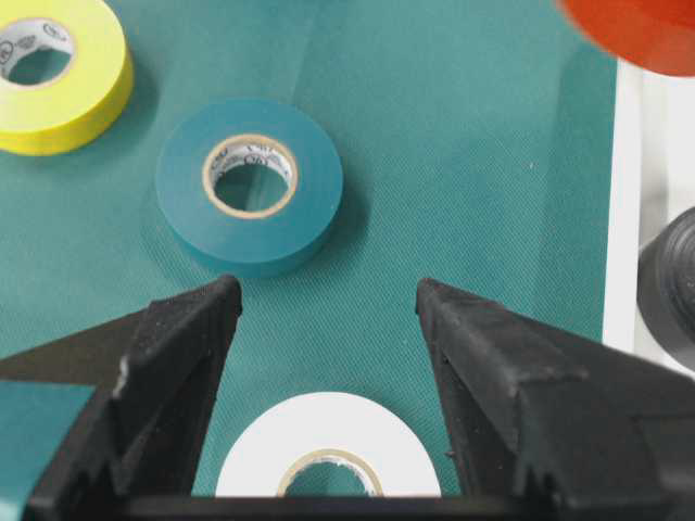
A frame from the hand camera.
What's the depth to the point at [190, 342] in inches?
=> 4.6
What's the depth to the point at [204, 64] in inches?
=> 12.2
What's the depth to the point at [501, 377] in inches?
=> 3.9
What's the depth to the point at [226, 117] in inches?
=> 11.0
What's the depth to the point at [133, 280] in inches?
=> 10.7
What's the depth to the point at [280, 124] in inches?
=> 11.1
